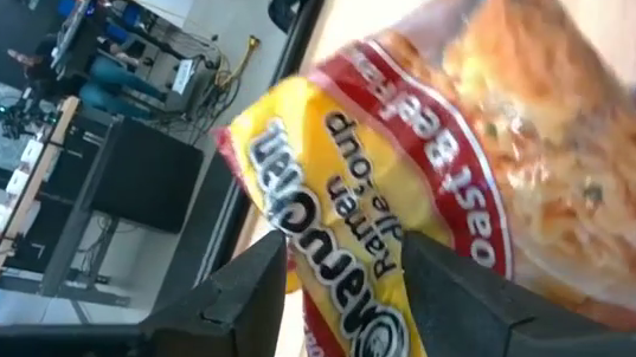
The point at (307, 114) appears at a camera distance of 0.11 meters.
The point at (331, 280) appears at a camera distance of 0.11 meters.
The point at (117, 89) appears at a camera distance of 3.03 meters.
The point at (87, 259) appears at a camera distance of 2.79 meters.
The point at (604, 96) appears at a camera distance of 0.08 meters.
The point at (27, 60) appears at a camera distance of 2.64 meters.
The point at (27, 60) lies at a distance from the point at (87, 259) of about 1.48 meters.
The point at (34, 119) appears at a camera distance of 2.53 meters.
